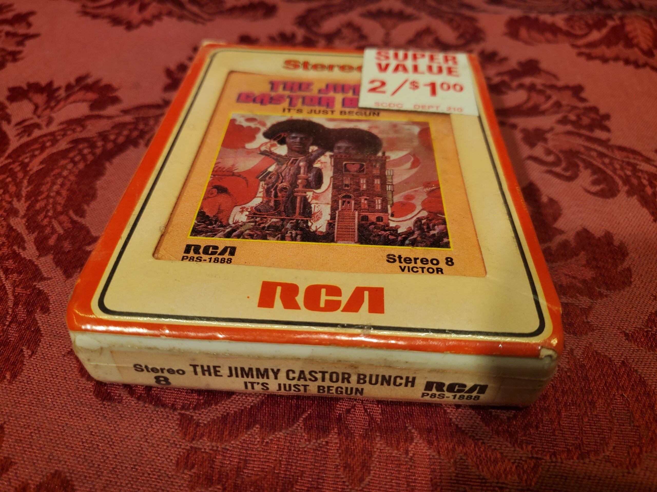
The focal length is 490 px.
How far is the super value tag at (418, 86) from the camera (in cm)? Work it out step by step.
Endpoints: (361, 76), (473, 84)
Real size: about 3.9 cm
Size in the image = sqrt((473 - 361)^2 + (84 - 76)^2) = 112 px
Depth = focal length * real size / size in the image = 490 * 3.9 / 112 = 17.1 cm
